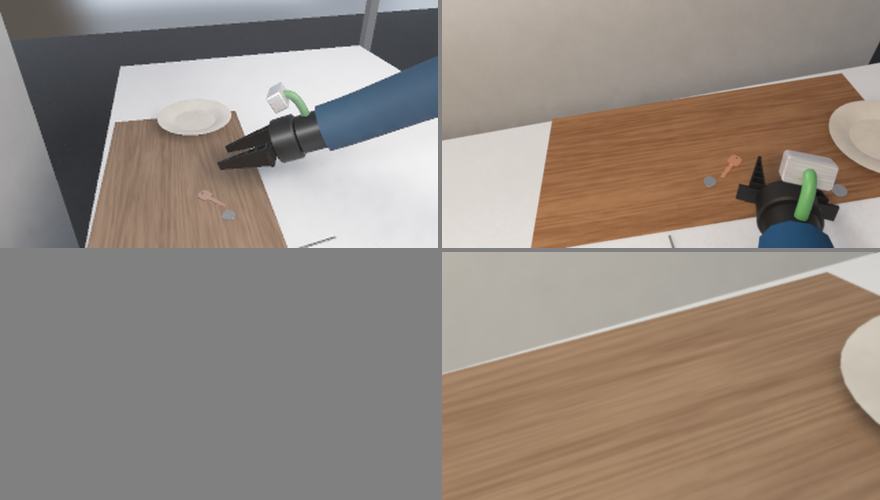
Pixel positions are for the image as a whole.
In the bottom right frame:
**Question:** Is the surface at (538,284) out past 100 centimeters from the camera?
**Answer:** no

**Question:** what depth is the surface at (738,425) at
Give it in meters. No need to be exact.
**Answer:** 0.24 meters

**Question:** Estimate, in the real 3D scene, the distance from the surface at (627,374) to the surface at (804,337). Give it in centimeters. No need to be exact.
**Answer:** 11 centimeters

